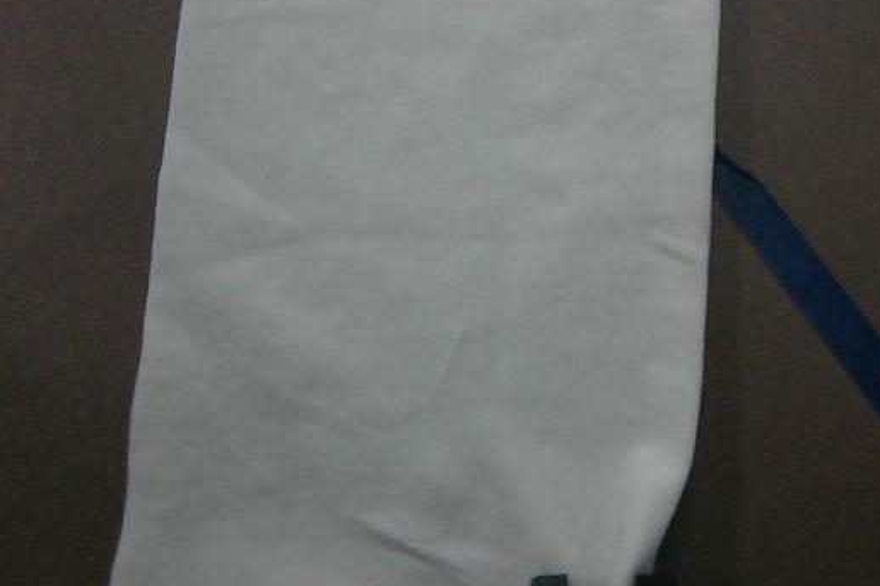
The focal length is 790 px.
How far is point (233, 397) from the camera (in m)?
0.172
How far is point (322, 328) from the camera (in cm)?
17.4
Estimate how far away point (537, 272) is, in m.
0.173
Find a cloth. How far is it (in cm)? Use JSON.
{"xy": [417, 390], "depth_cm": 17.0}
